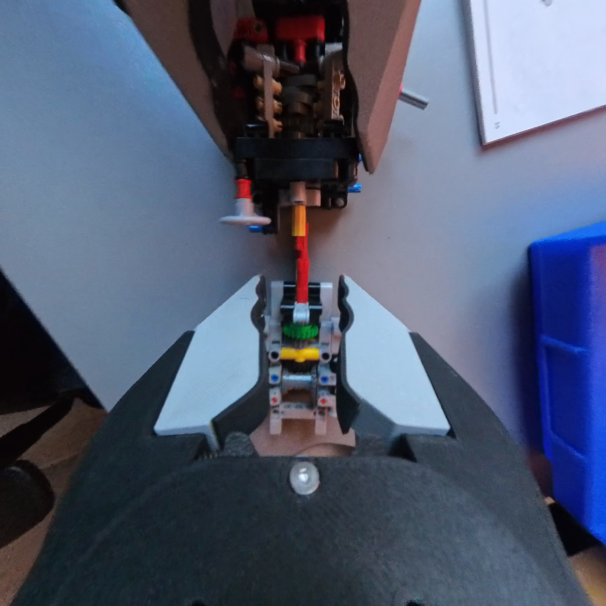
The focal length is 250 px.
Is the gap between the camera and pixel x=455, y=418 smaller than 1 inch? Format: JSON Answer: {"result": false}
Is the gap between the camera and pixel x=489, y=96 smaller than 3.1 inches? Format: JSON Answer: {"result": false}
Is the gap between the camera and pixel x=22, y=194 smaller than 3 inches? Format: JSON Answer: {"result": false}
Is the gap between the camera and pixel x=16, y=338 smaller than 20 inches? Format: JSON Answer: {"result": true}
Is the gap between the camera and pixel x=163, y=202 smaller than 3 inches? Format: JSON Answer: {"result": false}
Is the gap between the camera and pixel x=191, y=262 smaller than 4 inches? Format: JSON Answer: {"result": false}
